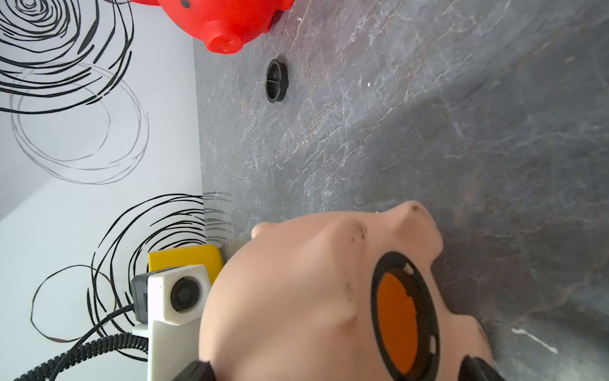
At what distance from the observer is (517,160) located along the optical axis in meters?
0.106

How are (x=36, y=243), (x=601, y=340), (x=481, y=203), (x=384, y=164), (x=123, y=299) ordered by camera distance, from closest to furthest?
(x=601, y=340) → (x=481, y=203) → (x=384, y=164) → (x=36, y=243) → (x=123, y=299)

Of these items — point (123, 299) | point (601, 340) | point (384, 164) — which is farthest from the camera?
point (123, 299)

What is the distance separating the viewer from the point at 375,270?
90mm

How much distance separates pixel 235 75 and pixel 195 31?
14.5 cm

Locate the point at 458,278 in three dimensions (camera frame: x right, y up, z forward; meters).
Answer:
(0.071, -0.037, 0.128)

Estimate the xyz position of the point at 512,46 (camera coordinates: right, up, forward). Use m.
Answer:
(0.079, 0.050, 0.107)

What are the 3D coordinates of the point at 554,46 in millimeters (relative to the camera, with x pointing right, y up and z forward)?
(86, 46, 95)

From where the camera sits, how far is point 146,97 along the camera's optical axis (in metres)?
0.633

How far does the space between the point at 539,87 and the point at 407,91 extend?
6.2 centimetres

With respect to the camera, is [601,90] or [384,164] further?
[384,164]

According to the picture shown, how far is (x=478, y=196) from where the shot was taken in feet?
0.392

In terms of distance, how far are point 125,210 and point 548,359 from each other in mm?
663

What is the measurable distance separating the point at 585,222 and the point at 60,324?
719mm

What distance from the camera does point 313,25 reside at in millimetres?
231

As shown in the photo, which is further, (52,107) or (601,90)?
(52,107)

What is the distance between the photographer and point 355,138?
0.624 ft

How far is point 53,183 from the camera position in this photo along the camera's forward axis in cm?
56.5

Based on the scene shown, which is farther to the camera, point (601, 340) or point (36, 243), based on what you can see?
point (36, 243)

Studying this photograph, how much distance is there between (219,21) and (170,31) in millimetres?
502

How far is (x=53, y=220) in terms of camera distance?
1.841 ft

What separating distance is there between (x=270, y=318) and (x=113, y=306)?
63.5cm

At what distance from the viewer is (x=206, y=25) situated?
243 mm
